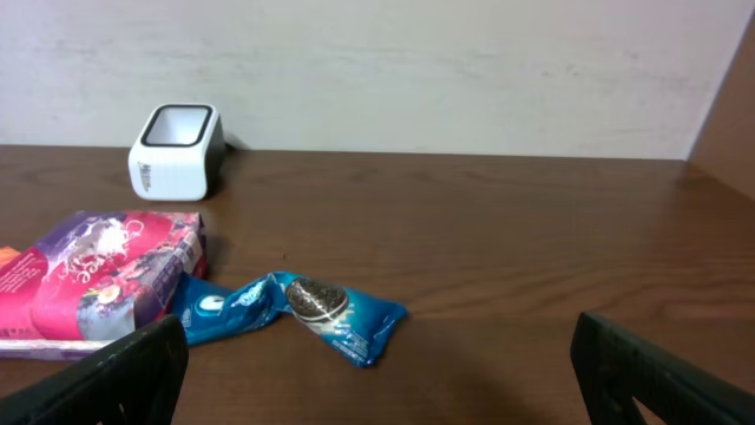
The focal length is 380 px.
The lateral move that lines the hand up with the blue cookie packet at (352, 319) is 1.6 centimeters left.
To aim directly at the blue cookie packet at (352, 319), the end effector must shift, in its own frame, down.
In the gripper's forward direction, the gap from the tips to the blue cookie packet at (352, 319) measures 14.2 centimeters.
